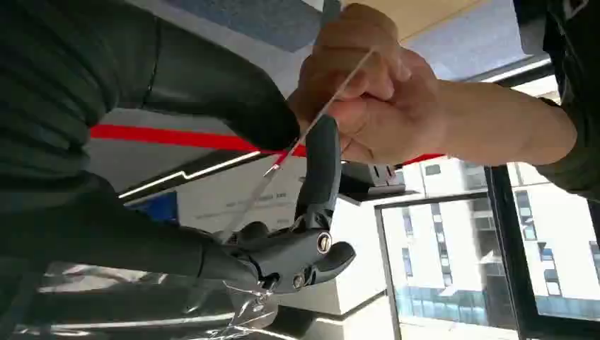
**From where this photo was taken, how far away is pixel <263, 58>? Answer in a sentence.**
The camera sees pixel <263, 58> at a depth of 197.9 centimeters.

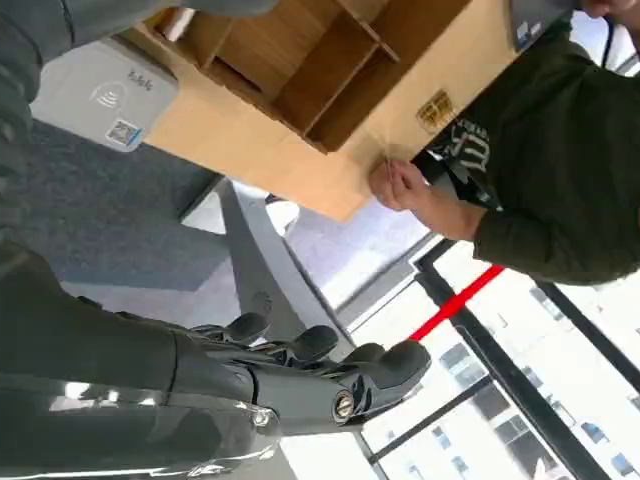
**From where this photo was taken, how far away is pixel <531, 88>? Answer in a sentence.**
The camera sees pixel <531, 88> at a depth of 85.6 centimeters.

